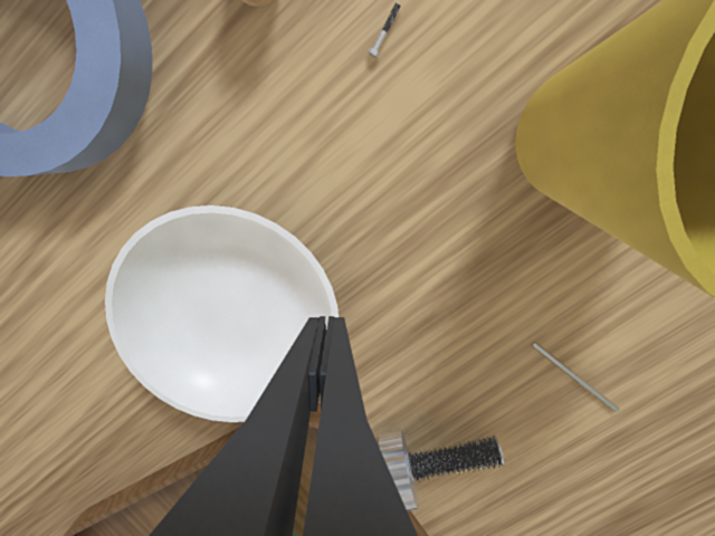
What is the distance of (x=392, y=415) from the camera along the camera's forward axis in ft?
0.743

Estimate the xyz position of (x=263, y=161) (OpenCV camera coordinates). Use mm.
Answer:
(-44, -49, 188)

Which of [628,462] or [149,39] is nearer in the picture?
[149,39]

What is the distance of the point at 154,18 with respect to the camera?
0.566 feet

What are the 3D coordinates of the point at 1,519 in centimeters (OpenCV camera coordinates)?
(-22.4, 15.9, 25.6)

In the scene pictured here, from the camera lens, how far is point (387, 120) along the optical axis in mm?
182

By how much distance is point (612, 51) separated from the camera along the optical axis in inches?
4.13

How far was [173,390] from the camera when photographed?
20.0cm

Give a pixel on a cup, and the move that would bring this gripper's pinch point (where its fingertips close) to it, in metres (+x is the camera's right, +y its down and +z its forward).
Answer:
[629, 137], offset (0.068, -0.050, -0.060)

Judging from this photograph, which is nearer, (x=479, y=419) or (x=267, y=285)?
(x=267, y=285)

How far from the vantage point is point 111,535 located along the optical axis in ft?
0.831

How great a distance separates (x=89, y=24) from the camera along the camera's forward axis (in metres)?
0.152

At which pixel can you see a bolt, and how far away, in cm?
(384, 31), 16.8 cm

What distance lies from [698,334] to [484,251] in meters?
0.121

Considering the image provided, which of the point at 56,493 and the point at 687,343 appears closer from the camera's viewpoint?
the point at 687,343

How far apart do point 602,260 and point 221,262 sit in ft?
0.610

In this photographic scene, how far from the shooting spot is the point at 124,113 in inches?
6.71

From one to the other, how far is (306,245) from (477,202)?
0.084m

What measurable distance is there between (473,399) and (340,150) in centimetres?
14.9

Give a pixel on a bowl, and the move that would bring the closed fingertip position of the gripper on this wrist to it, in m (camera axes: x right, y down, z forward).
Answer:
[212, 306], offset (-0.063, -0.003, 0.061)
